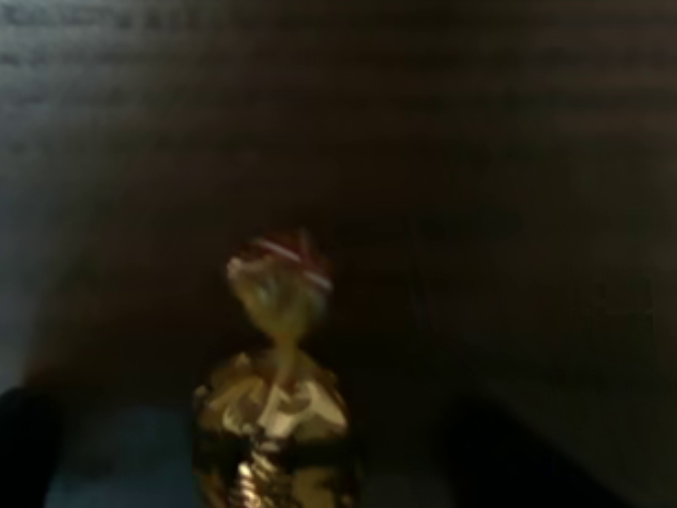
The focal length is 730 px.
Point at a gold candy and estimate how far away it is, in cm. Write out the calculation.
Position in the image: (275, 428)
Opposite edges: (194, 416), (339, 393)
Apparent size = √((339 − 194)² + (416 − 393)²) = 147 px
True size ≈ 1.7 cm
Distance = focal length × true size ÷ apparent size = 730 × 1.7 ÷ 147 = 8.4 cm
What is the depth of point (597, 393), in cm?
9.6
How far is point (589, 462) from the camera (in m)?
0.099
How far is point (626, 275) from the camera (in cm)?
9.2
